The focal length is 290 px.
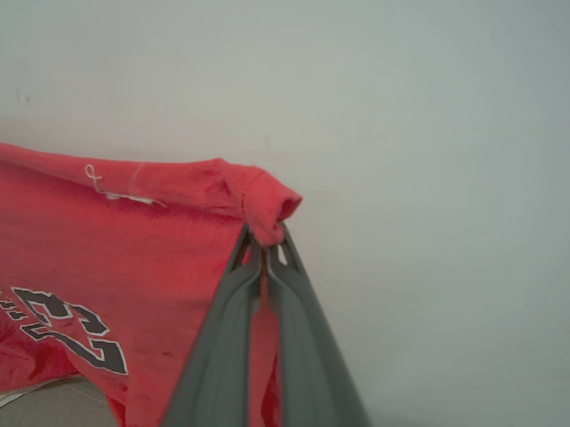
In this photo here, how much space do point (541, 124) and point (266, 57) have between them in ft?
0.594

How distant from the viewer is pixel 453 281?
0.258 meters

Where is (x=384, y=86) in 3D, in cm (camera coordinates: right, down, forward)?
(6.4, -8.3, 19.3)

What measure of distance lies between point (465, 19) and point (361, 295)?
0.725 ft

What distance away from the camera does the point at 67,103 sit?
0.748ft

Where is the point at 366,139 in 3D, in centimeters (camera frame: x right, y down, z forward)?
(5.7, -5.2, 21.0)

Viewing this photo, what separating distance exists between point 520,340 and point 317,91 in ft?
0.953

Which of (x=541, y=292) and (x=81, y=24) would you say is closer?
(x=81, y=24)

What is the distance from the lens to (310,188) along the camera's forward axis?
9.18 inches

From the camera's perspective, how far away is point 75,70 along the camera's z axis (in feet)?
0.702

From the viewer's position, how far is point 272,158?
0.226 m

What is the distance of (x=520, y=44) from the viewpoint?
0.566 ft

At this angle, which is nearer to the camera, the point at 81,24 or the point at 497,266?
the point at 81,24

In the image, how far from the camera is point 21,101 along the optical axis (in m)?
0.234

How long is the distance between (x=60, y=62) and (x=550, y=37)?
33.6cm

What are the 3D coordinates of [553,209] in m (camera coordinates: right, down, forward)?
(0.190, -0.003, 0.215)

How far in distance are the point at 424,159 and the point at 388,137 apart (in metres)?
0.030

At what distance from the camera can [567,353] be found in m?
0.279

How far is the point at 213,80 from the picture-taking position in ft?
0.669

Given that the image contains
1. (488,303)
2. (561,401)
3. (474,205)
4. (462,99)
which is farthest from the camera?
(561,401)

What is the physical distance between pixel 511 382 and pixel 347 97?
0.335 metres

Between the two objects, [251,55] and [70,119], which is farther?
[70,119]

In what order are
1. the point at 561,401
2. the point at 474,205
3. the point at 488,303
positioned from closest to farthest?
the point at 474,205 < the point at 488,303 < the point at 561,401
